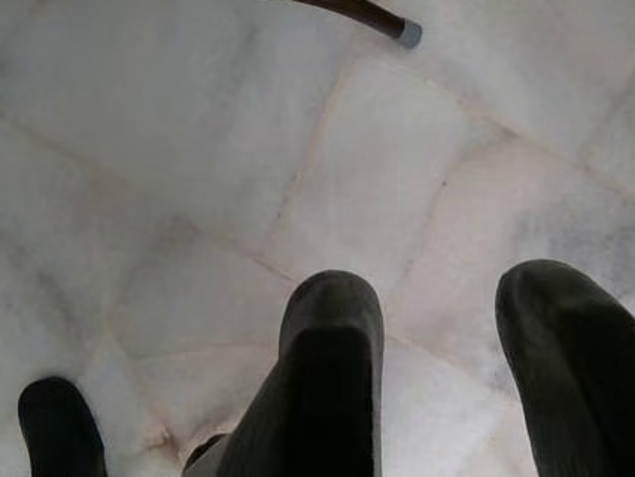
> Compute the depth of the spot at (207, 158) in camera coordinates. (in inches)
26 in
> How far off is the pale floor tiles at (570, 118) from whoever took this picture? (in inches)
25 in
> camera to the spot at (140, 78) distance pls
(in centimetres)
68 cm
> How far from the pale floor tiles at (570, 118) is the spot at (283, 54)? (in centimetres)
32 cm
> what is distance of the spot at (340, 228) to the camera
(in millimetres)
650 mm
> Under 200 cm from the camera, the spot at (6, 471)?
yes
